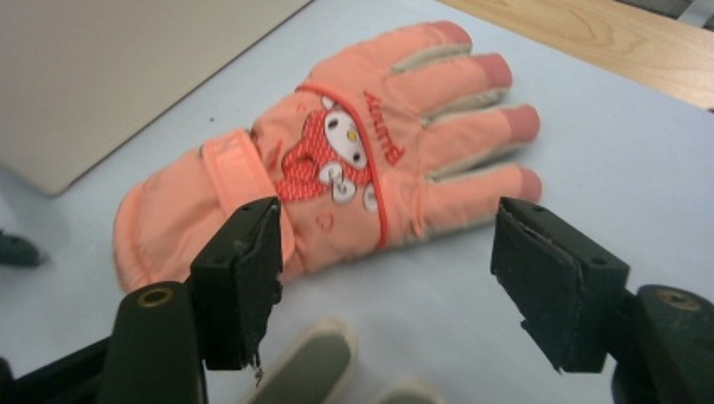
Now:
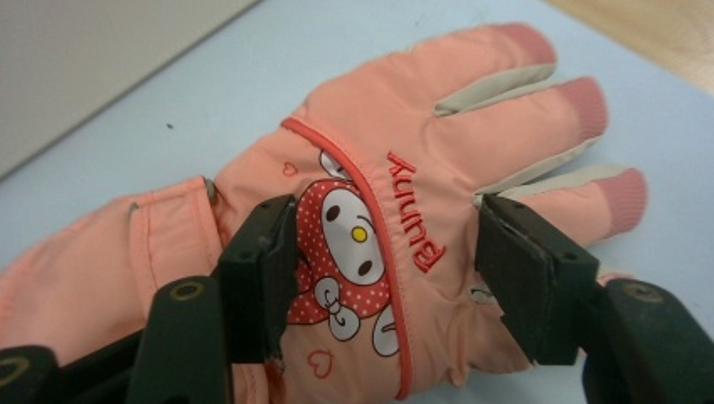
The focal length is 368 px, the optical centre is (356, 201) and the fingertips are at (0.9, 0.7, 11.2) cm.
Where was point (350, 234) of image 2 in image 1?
[345, 136]
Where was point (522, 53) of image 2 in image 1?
[445, 37]
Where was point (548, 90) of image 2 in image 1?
[465, 58]
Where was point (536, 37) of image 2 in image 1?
[455, 28]
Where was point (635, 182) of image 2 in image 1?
[529, 112]
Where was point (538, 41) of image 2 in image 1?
[456, 30]
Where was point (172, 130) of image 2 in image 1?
[214, 121]
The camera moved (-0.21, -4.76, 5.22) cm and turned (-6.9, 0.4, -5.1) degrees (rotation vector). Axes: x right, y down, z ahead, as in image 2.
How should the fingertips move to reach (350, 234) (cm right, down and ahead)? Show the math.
Same point in image 1: (345, 136)
Lens distortion: small
Without the rotation = (345, 136) rotated by (6.9, -0.4, 5.1) degrees = (350, 88)
Shift in y = 88 − 234 = -146 px
Pixels from centre = 88 − 201 = -113 px
Depth = (focal length × move down − pixels from centre × move ahead) ÷ shift = (368 × (-4.76) − (-113) × 5.22) ÷ (-146) = (-1751.68 − (-589.86)) ÷ (-146) = -1161.82 ÷ (-146) = 8.0 cm
Right of the camera = (x − centre x) × depth ÷ focal length = (350 − 356) × 8.0 ÷ 368 = -0.1 cm
Down from the camera = (y − centre y) × depth ÷ focal length = (234 − 201) × 8.0 ÷ 368 = 0.7 cm
From the fingertips = (right, down, depth) − fingertips = (-0.1, 0.7, 8.0) − (0.9, 0.7, 11.2) = (-1.0, 0.0, -3.2) cm
Between the fingers? maybe
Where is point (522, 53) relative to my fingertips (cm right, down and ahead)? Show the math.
Same point in image 1: (445, 37)
Lens distortion: small
Without the rotation = (445, 37) rotated by (6.9, -0.4, 5.1) degrees = (465, -10)
Shift in y = -10 − 53 = -63 px
Pixels from centre = -10 − 201 = -211 px
Depth = (focal length × move down − pixels from centre × move ahead) ÷ shift = (368 × (-4.76) − (-211) × 5.22) ÷ (-63) = (-1751.68 − (-1101.42)) ÷ (-63) = -650.26 ÷ (-63) = 10.3 cm
Right of the camera = (x − centre x) × depth ÷ focal length = (522 − 356) × 10.3 ÷ 368 = 4.6 cm
Down from the camera = (y − centre y) × depth ÷ focal length = (53 − 201) × 10.3 ÷ 368 = -4.1 cm
From the fingertips = (right, down, depth) − fingertips = (4.6, -4.1, 10.3) − (0.9, 0.7, 11.2) = (3.7, -4.8, -0.9) cm
Between the fingers? no
